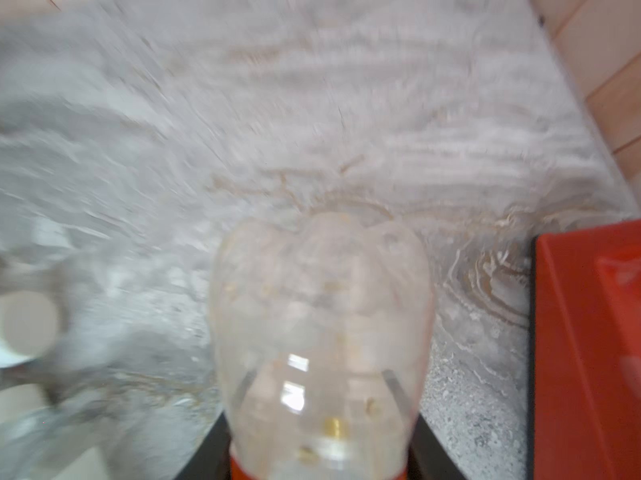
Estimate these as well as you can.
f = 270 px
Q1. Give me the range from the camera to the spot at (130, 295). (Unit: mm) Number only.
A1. 192

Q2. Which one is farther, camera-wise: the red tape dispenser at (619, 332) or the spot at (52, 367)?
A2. spot at (52, 367)

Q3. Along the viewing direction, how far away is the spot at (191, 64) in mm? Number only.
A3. 233

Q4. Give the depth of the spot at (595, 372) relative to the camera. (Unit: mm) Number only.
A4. 126

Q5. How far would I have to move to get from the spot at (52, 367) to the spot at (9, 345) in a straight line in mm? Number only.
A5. 40

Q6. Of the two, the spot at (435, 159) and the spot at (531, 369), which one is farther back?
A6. spot at (435, 159)

